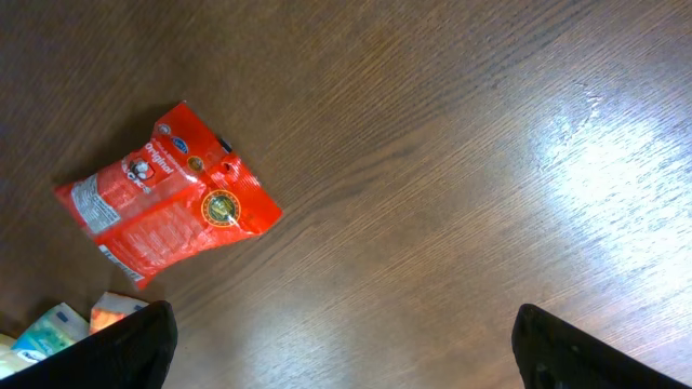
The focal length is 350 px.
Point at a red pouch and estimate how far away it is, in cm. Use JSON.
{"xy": [168, 200], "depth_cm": 25.4}
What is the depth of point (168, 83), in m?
0.258
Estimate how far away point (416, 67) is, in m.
0.237
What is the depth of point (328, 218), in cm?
28.9
